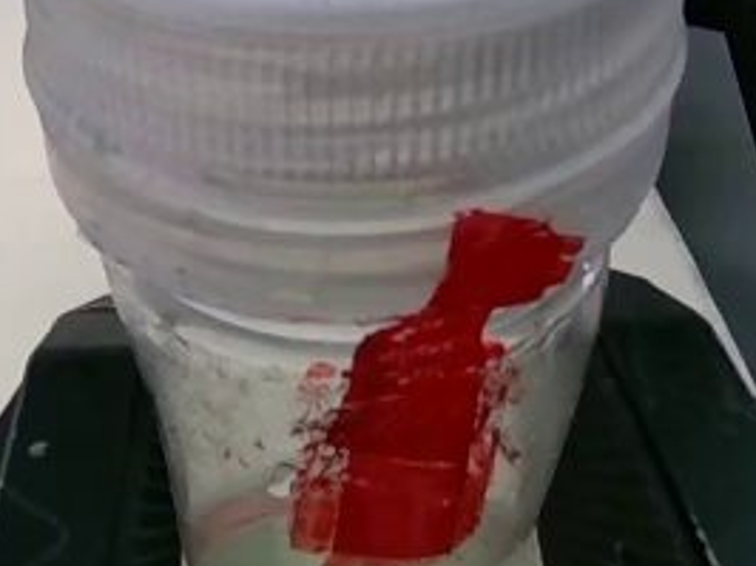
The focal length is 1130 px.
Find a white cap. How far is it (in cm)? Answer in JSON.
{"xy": [342, 12], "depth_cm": 5.2}
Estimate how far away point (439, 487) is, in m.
0.066
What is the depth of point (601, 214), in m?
0.060
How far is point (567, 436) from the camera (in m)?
0.074
